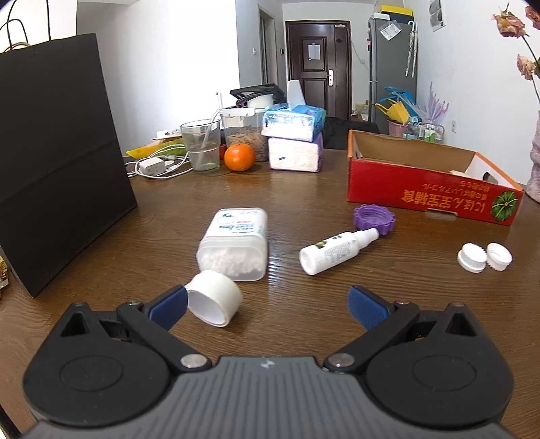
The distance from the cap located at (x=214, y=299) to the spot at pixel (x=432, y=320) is 6 inches.
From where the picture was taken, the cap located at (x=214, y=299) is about 7 inches away.
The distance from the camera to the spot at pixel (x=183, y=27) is 82 inches.
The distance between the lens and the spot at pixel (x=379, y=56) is 85 inches.
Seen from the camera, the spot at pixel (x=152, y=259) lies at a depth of 11 inches.
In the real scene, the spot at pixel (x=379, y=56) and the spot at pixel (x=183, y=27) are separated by 88 inches, point to point.
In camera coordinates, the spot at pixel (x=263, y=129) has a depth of 18 inches.
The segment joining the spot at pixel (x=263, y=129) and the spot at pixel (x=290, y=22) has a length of 178 inches.
